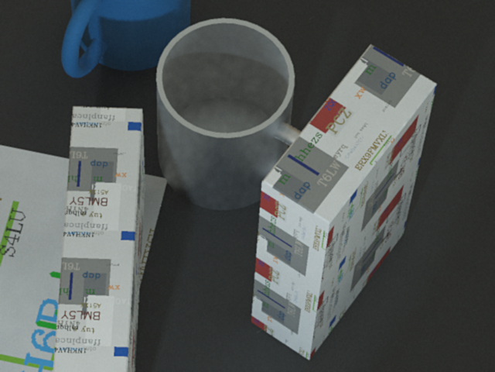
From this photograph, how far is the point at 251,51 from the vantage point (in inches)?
45.20

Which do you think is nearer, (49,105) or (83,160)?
(83,160)

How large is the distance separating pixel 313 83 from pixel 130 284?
226mm

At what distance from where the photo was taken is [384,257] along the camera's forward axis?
1.16 metres

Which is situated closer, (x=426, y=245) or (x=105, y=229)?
(x=105, y=229)

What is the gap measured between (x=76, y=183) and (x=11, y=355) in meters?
0.12

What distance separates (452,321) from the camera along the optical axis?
114.3 cm

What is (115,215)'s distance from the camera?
1062 millimetres

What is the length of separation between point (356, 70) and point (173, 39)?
5.69 inches

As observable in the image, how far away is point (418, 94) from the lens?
1010 millimetres

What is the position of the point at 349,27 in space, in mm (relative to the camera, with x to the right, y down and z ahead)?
(62, -97, 1231)

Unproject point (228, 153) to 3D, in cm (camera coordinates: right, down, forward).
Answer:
(-1.0, -1.8, 111.0)

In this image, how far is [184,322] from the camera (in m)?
1.14

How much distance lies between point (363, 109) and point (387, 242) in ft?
0.50

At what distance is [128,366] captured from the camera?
1040 mm

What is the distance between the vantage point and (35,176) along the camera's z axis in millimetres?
1177

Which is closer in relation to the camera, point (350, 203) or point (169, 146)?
point (350, 203)

